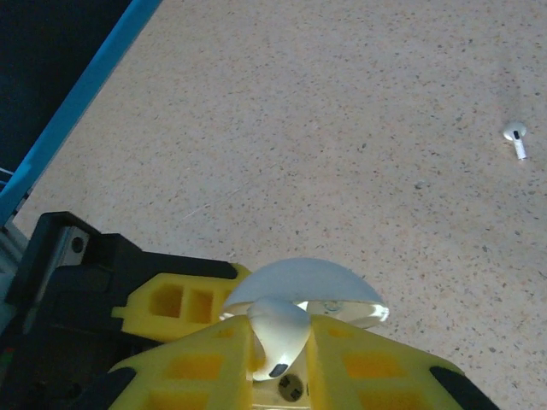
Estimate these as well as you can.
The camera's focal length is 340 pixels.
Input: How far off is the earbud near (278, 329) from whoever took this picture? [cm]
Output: That's 8.3 cm.
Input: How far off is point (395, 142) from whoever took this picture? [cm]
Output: That's 31.4 cm.
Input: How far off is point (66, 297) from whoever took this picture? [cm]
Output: That's 10.3 cm.
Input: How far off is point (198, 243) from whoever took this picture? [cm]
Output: That's 35.5 cm.
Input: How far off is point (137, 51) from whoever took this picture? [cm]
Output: That's 49.2 cm.
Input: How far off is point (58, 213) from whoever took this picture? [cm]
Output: That's 12.4 cm.
